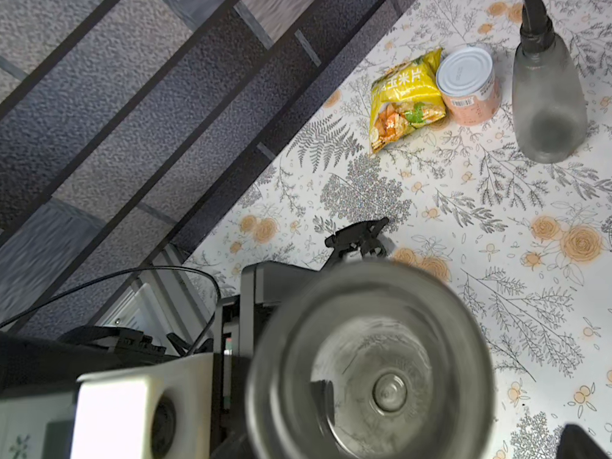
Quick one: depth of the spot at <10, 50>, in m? 0.541
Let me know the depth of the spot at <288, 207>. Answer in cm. 64.7
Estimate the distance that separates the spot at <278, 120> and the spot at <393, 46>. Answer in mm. 236
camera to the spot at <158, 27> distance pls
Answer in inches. 23.4
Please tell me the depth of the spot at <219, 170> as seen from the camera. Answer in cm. 74.9
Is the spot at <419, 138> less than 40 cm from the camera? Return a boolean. False
